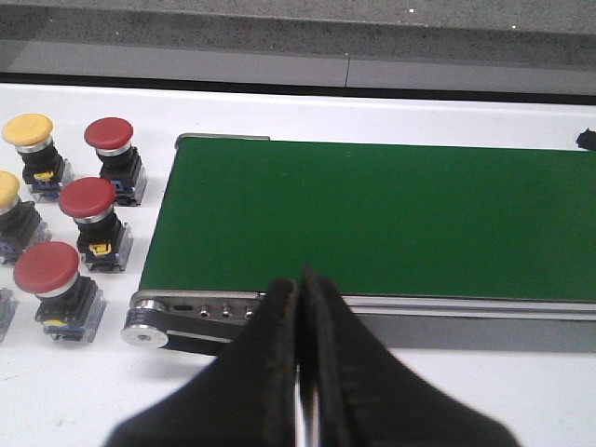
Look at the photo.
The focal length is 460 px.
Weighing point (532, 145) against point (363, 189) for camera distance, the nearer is point (363, 189).
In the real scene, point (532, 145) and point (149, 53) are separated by 17.3 inches, point to point.
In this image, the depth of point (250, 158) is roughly 14.6 inches.
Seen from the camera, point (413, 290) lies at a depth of 11.6 inches.
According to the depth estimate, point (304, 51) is 20.2 inches from the camera.
